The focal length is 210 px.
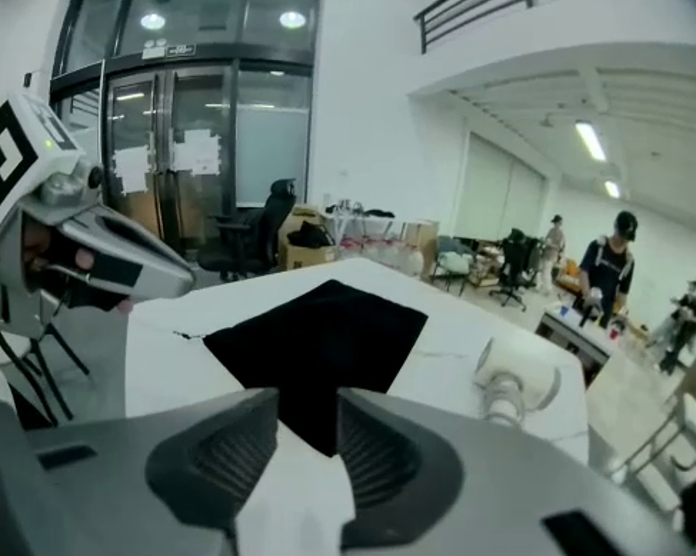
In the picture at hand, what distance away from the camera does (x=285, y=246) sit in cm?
188.2

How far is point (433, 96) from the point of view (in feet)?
7.61

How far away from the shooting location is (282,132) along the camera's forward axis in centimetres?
218.5

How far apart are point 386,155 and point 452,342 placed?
2645mm

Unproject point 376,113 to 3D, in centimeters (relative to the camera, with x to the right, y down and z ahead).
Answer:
(40.1, -191.1, 221.7)

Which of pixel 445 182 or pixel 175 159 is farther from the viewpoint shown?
pixel 445 182

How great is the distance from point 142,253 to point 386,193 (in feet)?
9.32

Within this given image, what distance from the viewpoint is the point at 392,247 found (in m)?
2.35

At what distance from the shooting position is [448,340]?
38.8cm

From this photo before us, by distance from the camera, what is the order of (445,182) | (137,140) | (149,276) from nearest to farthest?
(149,276)
(137,140)
(445,182)

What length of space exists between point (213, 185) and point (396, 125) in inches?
90.99

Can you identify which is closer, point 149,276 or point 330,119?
point 149,276

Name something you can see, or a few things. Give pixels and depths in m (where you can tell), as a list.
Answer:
- dryer (518, 383)
- bag (325, 332): 0.351 m

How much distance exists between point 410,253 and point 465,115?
241.5 centimetres

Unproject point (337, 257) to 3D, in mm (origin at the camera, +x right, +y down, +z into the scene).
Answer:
(-88, -182, 1970)

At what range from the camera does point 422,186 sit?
2.83 m

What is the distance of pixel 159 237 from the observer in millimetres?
1989

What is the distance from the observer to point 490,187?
348.4 cm
